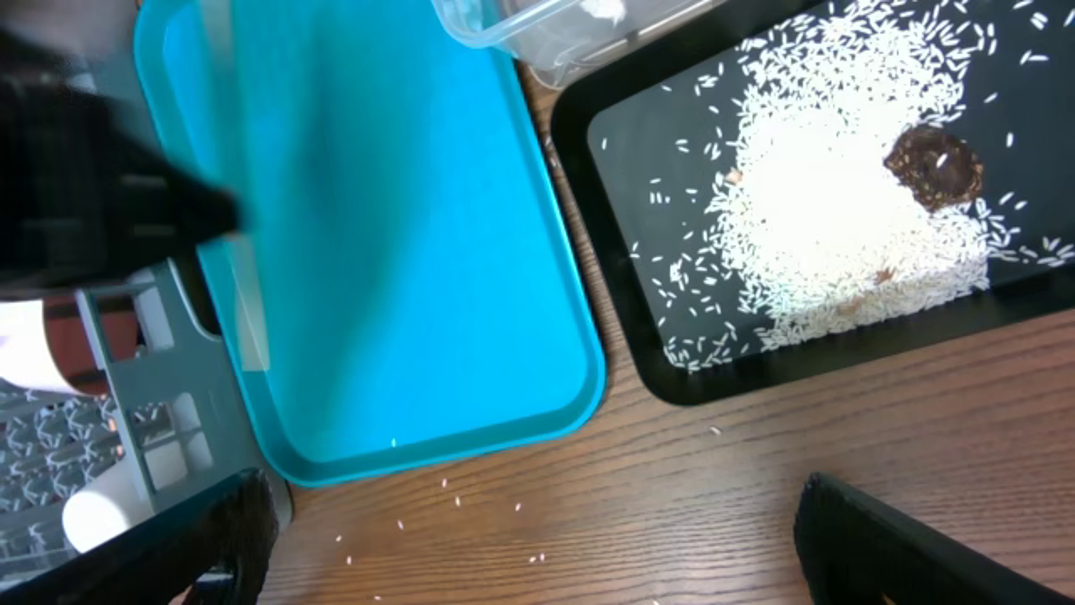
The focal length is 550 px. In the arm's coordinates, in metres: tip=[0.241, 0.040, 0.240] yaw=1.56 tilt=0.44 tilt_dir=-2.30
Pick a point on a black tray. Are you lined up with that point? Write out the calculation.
Black tray: at (1032, 291)
Where the gripper would land: (673, 305)
Offset right in the picture ≈ 0.166 m
Offset up in the picture ≈ 0.018 m
Picture right, in the arm's axes = (cos(yaw), sin(yaw)) = (cos(1.56), sin(1.56)) = (0.011, 1.000)
Picture up, in the arm's axes = (-sin(yaw), cos(yaw)) = (-1.000, 0.011)
Move = offset right × picture right + offset up × picture up = 0.166 × (0.011, 1.000) + 0.018 × (-1.000, 0.011) = (-0.016, 0.166) m
Target = tip + move = (0.241, 0.040) + (-0.016, 0.166) = (0.225, 0.206) m
Length of the move = √((-0.016)² + 0.166²) = 0.167 m
Lined up (within 0.02 m)? 0.167 ≥ 0.02, so no
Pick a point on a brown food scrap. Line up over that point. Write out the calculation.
Brown food scrap: at (934, 165)
Where the gripper would land: (673, 305)
Offset right in the picture ≈ 0.118 m
Offset up in the picture ≈ 0.076 m
Picture right, in the arm's axes = (cos(yaw), sin(yaw)) = (cos(1.56), sin(1.56)) = (0.011, 1.000)
Picture up, in the arm's axes = (-sin(yaw), cos(yaw)) = (-1.000, 0.011)
Move = offset right × picture right + offset up × picture up = 0.118 × (0.011, 1.000) + 0.076 × (-1.000, 0.011) = (-0.075, 0.119) m
Target = tip + move = (0.241, 0.040) + (-0.075, 0.119) = (0.166, 0.159) m
Length of the move = √((-0.075)² + 0.119²) = 0.141 m
Lined up before moving (within 0.02 m)? 0.141 ≥ 0.02, so no
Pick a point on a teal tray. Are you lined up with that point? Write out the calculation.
Teal tray: at (434, 367)
Where the gripper would land: (673, 305)
Offset right in the picture ≈ -0.164 m
Offset up in the picture ≈ -0.056 m
Picture right, in the arm's axes = (cos(yaw), sin(yaw)) = (cos(1.56), sin(1.56)) = (0.011, 1.000)
Picture up, in the arm's axes = (-sin(yaw), cos(yaw)) = (-1.000, 0.011)
Move = offset right × picture right + offset up × picture up = -0.164 × (0.011, 1.000) + (-0.056) × (-1.000, 0.011) = (0.054, -0.165) m
Target = tip + move = (0.241, 0.040) + (0.054, -0.165) = (0.295, -0.125) m
Length of the move = √(0.054² + (-0.165)²) = 0.174 m
Lined up (within 0.02 m)? 0.174 ≥ 0.02, so no
